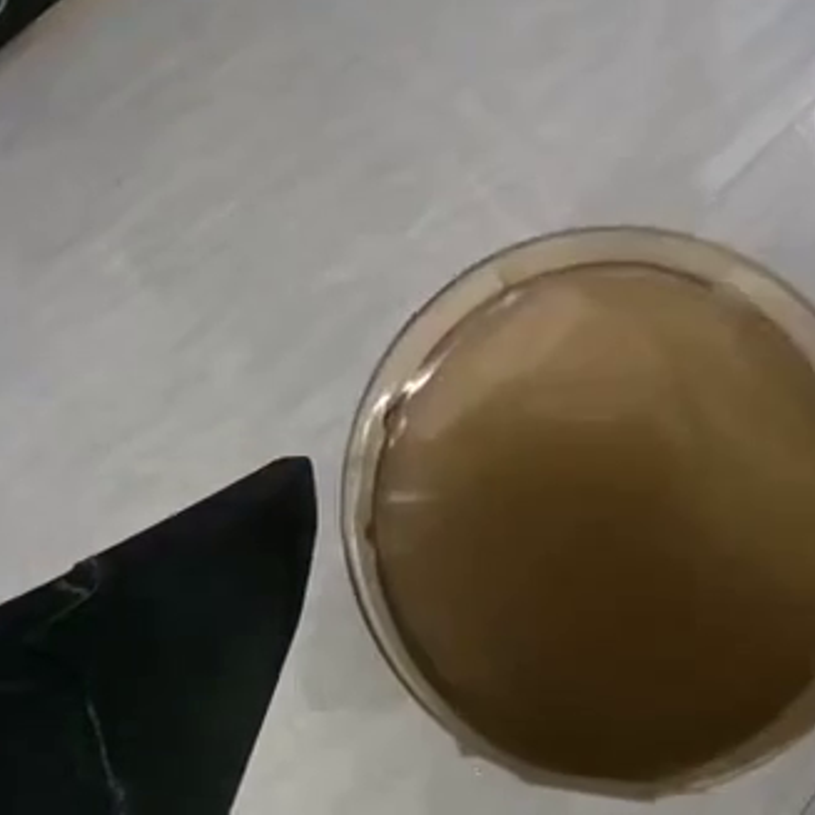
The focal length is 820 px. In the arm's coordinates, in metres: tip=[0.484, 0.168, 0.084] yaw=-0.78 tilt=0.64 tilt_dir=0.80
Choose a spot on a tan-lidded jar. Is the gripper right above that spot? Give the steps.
Tan-lidded jar: at (621, 474)
Where the gripper would land: (609, 505)
Offset right in the image ≈ -0.001 m
Offset up in the image ≈ 0.001 m
Image right, in the arm's axes = (cos(yaw), sin(yaw)) = (cos(-0.78), sin(-0.78)) = (0.711, -0.703)
Image up, in the arm's axes = (-sin(yaw), cos(yaw)) = (0.703, 0.711)
Move = offset right · image right + offset up · image up = -0.001 · (0.711, -0.703) + 0.001 · (0.703, 0.711) = (0.000, 0.001) m
Target = tip + move = (0.484, 0.168) + (0.000, 0.001) = (0.484, 0.169) m
Distance to move = √(0.000² + 0.001²) = 0.001 m
Lined up (within 0.02 m)? 0.001 < 0.02, so yes
